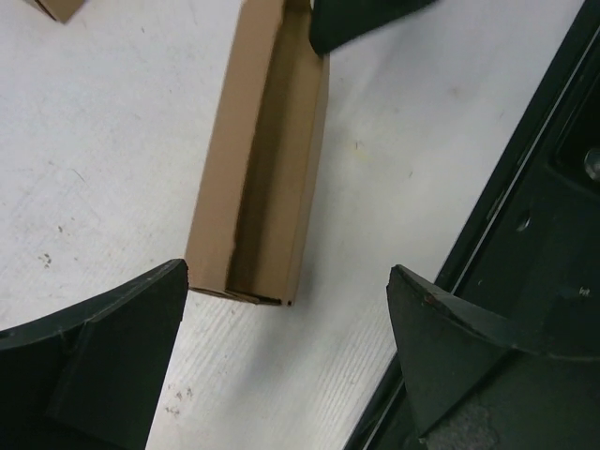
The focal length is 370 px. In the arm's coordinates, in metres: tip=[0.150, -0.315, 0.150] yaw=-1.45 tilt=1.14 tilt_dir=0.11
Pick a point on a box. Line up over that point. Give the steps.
Box: pixel (245, 250)
Spot straight below the gripper: (288, 282)
Offset right in the picture ≈ -0.022 m
Offset up in the picture ≈ 0.016 m
Picture right, in the arm's axes = (cos(yaw), sin(yaw)) = (cos(-1.45), sin(-1.45)) = (0.121, -0.993)
Picture up, in the arm's axes = (-sin(yaw), cos(yaw)) = (0.993, 0.121)
Move = offset right × picture right + offset up × picture up = -0.022 × (0.121, -0.993) + 0.016 × (0.993, 0.121) = (0.013, 0.024) m
Goal = tip + move = (0.150, -0.315) + (0.013, 0.024) = (0.163, -0.291) m
Distance to move = √(0.013² + 0.024²) = 0.027 m
Already lined up (within 0.02 m)? 0.027 ≥ 0.02, so no
